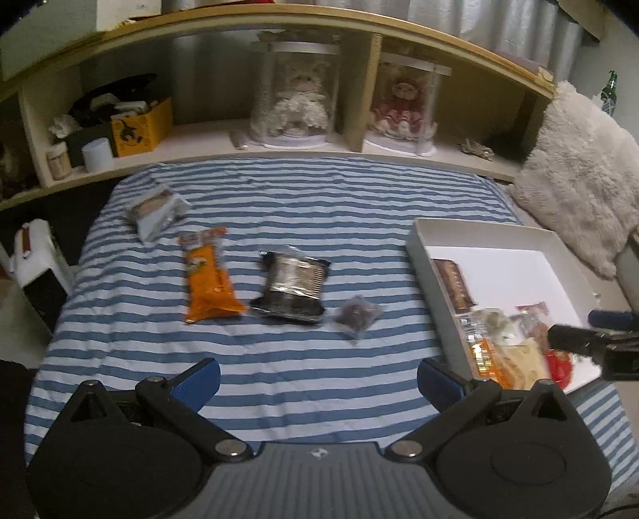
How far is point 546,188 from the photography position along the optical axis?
0.496 meters

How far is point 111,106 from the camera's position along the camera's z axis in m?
0.435

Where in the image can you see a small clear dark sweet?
(358, 316)

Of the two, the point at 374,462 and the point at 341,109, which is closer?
the point at 374,462

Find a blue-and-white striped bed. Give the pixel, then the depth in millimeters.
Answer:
(303, 208), 414 millimeters

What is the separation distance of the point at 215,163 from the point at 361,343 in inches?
15.42

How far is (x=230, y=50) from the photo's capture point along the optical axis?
545mm

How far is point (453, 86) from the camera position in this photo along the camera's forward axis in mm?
646

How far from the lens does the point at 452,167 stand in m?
0.585

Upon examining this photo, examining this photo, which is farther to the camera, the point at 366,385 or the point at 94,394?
the point at 366,385

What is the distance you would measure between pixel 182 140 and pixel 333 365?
0.573 meters

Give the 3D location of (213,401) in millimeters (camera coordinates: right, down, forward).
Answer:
(-90, 95, 234)

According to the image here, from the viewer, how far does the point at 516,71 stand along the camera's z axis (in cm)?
39.1

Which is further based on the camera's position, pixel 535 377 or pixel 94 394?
pixel 535 377

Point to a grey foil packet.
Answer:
[158, 210]

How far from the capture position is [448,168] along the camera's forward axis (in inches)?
22.98

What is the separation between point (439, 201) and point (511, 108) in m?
0.645

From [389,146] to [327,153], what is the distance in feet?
0.487

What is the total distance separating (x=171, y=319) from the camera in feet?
0.896

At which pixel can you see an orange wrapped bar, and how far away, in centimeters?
[210, 281], 28.1 centimeters

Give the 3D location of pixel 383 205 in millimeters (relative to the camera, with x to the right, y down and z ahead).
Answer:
(102, -134, 449)

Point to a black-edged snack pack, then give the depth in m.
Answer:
(291,283), 0.294 m
